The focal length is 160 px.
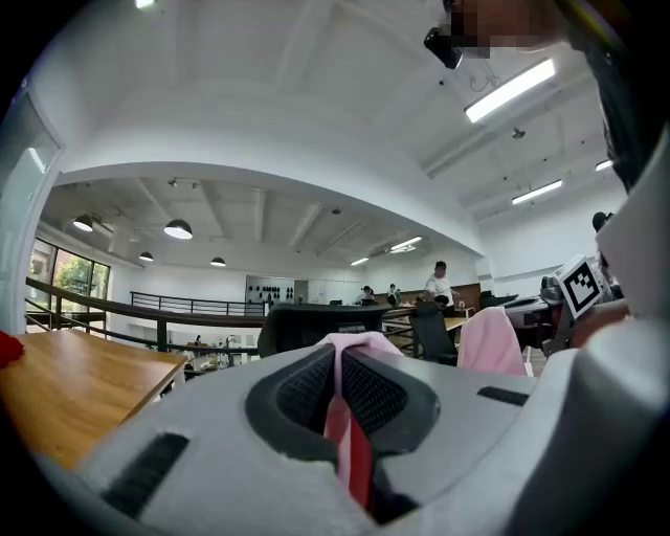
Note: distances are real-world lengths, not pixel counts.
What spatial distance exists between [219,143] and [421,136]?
10.254 feet

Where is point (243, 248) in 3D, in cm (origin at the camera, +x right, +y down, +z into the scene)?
(-385.6, -76.3, 602.6)

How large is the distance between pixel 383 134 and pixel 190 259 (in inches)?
292.23

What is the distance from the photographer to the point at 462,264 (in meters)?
4.66

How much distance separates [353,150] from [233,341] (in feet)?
27.39

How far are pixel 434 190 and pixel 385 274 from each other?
445.3 cm

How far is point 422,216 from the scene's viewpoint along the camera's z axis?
2307mm

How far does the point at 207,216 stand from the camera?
418.2 centimetres

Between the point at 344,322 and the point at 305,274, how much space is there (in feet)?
22.68

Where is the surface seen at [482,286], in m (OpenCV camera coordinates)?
(4.621, 0.616, 3.934)

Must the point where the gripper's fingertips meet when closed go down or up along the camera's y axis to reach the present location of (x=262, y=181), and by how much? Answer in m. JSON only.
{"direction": "up", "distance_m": 0.889}

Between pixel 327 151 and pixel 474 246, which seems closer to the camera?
pixel 327 151

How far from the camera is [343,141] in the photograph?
1.89 meters

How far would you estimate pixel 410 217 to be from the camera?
6.961ft

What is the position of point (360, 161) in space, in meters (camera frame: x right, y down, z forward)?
(0.341, -1.456, 1.937)

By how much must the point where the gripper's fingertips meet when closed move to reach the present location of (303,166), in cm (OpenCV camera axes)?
(-35.0, -109.7, 136.0)

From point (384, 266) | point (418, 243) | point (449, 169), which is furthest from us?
point (384, 266)

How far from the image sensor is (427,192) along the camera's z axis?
104.66 inches

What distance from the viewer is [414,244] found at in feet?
17.72

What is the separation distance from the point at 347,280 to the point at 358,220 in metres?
2.92

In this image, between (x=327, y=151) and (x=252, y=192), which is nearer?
(x=327, y=151)

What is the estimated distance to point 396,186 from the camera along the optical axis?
2174 mm

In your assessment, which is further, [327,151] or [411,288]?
[411,288]

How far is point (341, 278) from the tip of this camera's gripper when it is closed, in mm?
7037

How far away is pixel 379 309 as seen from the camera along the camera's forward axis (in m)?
0.33

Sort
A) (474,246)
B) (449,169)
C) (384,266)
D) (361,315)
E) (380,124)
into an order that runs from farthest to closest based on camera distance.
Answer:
(384,266)
(474,246)
(449,169)
(380,124)
(361,315)

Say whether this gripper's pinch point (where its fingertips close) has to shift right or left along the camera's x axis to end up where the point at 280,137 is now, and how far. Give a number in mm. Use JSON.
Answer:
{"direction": "left", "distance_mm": 636}
